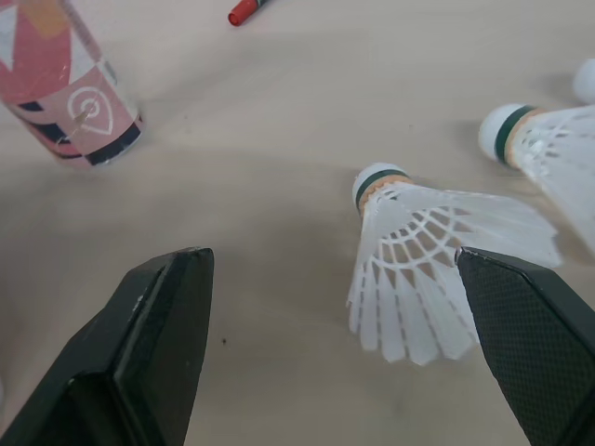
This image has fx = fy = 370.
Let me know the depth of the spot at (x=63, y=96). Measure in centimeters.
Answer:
About 22 centimeters.
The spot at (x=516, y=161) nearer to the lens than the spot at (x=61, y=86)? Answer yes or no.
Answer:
Yes.
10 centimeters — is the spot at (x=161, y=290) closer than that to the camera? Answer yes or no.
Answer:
Yes.
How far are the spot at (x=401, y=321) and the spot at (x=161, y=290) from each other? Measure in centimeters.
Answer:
About 10 centimeters.
